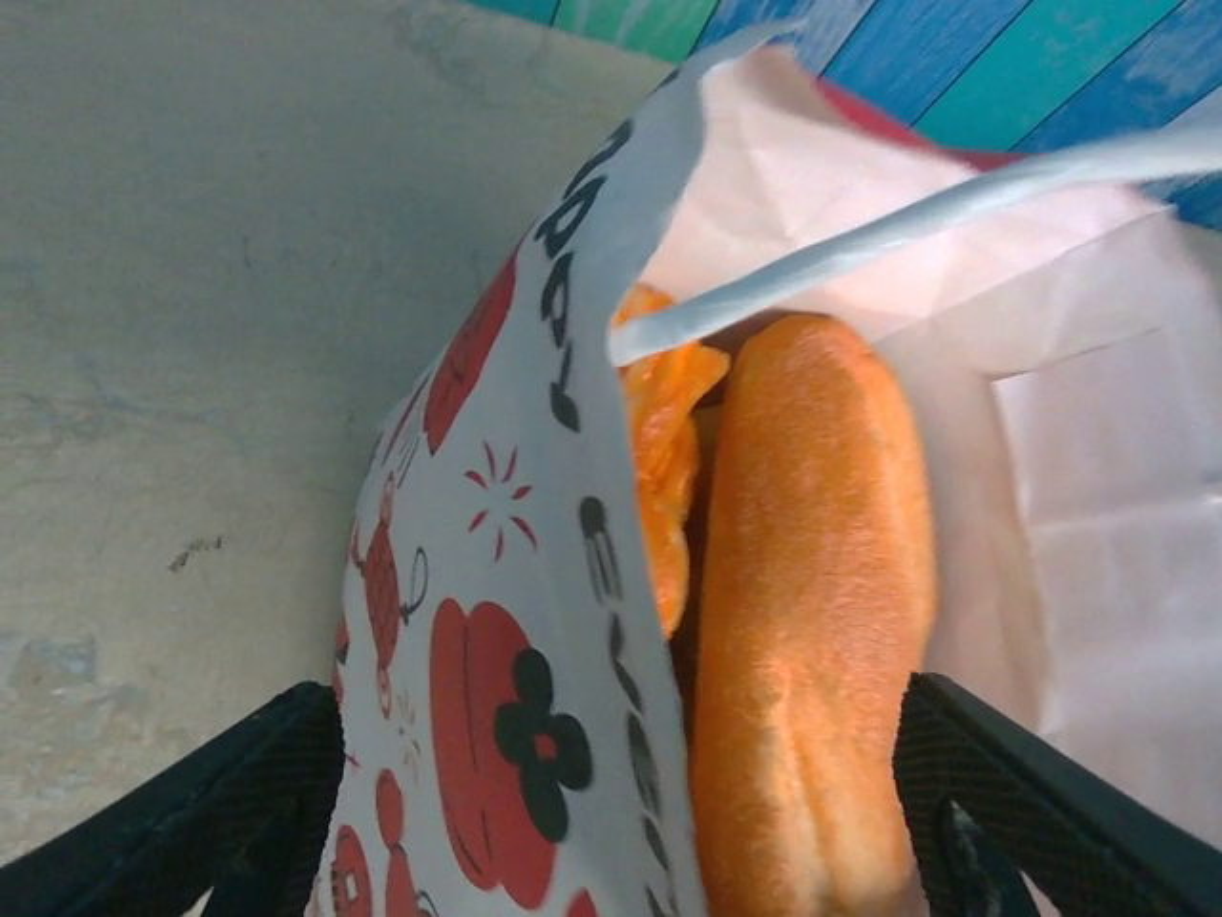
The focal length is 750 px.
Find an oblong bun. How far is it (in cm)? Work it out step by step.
Pixel: (812, 633)
Endpoints: (697, 610), (931, 626)
Span in the image = sqrt((931 - 697)^2 + (626 - 610)^2) = 235 px
Real span: about 6.2 cm
Distance = focal length * real span / span in the image = 750 * 6.2 / 235 = 19.8 cm
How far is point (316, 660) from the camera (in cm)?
30.1
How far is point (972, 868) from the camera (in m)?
0.080
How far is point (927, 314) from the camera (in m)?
0.209
